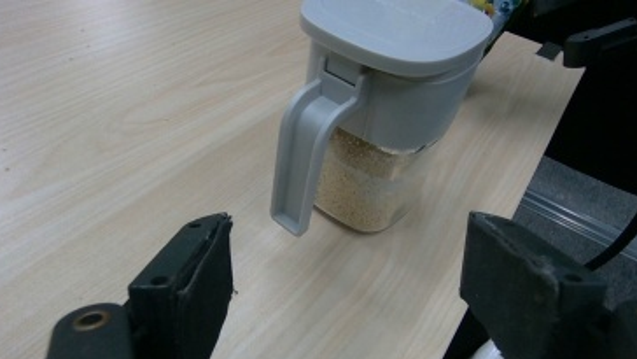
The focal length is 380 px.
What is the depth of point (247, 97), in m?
0.313
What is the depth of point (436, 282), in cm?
21.4
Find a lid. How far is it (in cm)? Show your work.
Location: (412, 39)
Endpoints: (314, 38), (487, 38)
Apparent span = 487 - 314 = 173 px
Physical span: about 7.5 cm
Depth = focal length * physical span / apparent span = 380 * 7.5 / 173 = 16.5 cm
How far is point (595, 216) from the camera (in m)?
1.178
